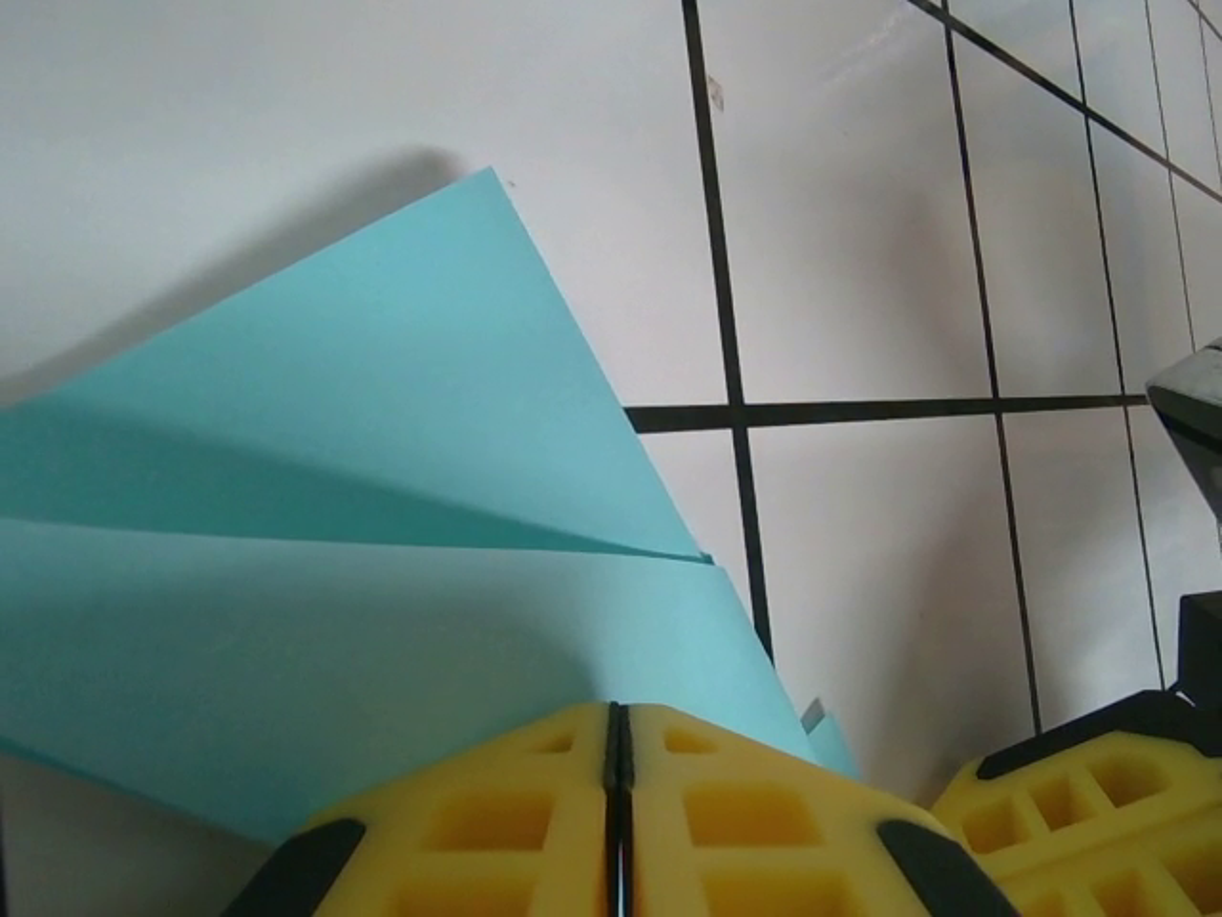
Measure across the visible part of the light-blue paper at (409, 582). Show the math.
Physical size ≈ 7.2 cm
Edge pixels: (56, 762), (648, 461)
Size in pixels = √((648 - 56)² + (762 - 461)²) = 664 px
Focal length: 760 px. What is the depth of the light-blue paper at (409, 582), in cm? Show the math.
Distance from the camera = focal length × physical size / size in pixels = 760 × 7.2 / 664 = 8.2 cm
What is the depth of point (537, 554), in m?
0.095
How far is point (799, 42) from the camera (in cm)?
14.7
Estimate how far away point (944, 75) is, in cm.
18.8
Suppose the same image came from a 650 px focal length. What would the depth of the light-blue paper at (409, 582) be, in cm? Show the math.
Distance from the camera = focal length × physical size / size in pixels = 650 × 7.2 / 664 = 7.0 cm
